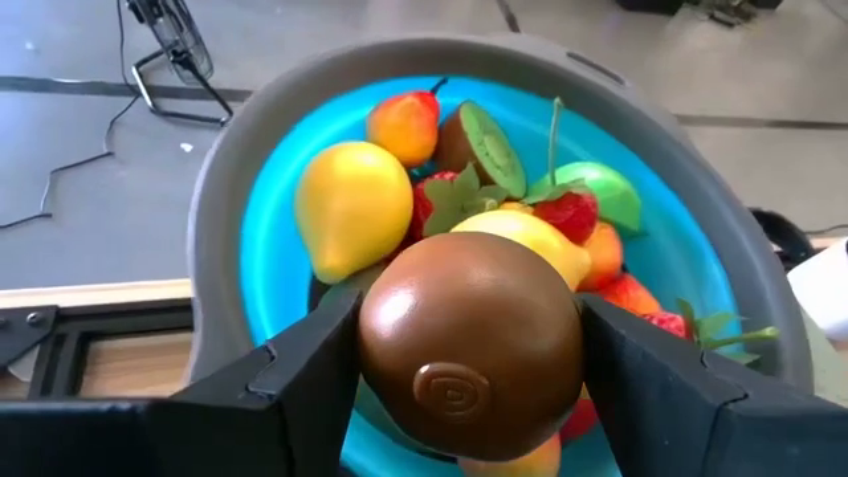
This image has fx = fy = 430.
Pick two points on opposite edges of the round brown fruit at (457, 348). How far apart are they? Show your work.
True span ≈ 4.7 cm
Edges: (360, 358), (582, 336)
Span in pixels = √((582 − 360)² + (358 − 336)²) = 223 px
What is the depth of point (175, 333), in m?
0.315
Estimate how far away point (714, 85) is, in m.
2.741
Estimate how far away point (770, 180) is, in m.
2.276
